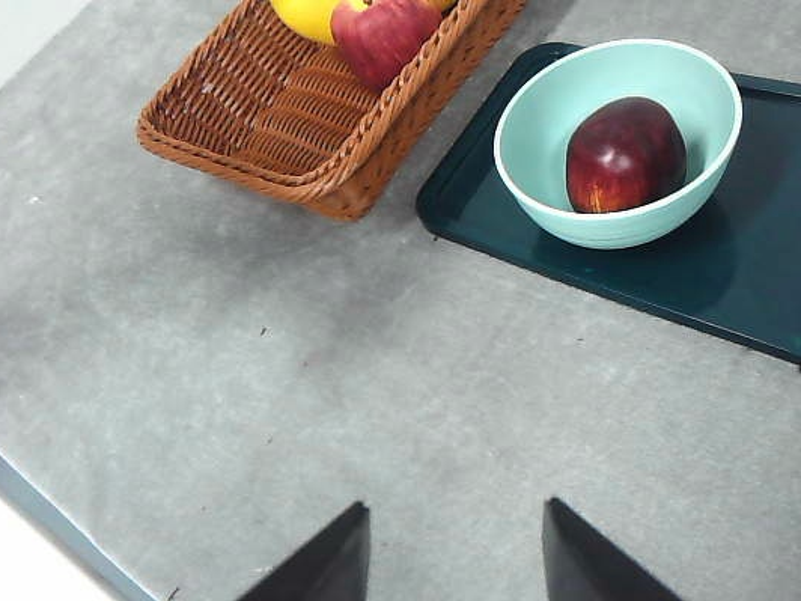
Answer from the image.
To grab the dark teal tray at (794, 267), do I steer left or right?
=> Right
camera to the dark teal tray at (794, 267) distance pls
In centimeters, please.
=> Approximately 33.5 cm
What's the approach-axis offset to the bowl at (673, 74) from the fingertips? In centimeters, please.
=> Approximately 28.1 cm
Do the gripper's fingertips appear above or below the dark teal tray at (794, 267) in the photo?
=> Below
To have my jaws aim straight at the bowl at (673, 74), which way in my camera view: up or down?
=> Up
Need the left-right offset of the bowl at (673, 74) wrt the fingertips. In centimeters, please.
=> Right 11.5 cm
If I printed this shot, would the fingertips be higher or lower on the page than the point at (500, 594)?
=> Higher
